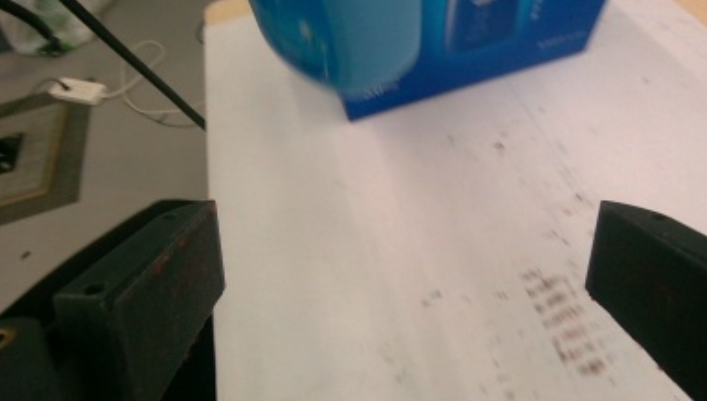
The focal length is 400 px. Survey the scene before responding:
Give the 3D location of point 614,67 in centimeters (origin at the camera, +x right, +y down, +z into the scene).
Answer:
(24.9, -12.7, 36.9)

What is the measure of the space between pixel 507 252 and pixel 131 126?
1477 mm

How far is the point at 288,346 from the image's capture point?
283 mm

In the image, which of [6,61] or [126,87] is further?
[6,61]

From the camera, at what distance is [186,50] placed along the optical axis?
1.61 m

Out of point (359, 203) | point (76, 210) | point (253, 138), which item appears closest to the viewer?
point (359, 203)

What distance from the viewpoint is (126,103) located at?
149.7cm

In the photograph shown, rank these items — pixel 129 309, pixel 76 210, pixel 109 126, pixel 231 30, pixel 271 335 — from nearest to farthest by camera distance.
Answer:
1. pixel 129 309
2. pixel 271 335
3. pixel 231 30
4. pixel 76 210
5. pixel 109 126

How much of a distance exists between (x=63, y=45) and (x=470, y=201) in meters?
2.09

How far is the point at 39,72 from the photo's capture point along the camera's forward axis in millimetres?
1697

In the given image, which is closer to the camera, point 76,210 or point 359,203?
point 359,203

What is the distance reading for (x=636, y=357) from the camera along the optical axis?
0.24 m

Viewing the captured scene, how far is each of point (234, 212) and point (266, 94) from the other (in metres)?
0.14

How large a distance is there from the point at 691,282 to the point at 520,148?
0.29 metres

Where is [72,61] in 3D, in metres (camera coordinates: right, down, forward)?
(-1.185, -0.588, 1.705)

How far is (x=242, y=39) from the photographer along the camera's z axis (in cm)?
47.5

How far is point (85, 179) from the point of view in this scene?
4.355 ft

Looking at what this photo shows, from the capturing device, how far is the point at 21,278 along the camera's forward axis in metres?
1.16

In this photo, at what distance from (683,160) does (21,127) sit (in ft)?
6.37

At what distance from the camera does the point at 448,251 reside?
30.1 cm

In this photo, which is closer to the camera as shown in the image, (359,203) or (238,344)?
(238,344)

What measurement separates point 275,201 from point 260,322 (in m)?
0.10

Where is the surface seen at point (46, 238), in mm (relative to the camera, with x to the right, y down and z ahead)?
(-920, 113, 1225)
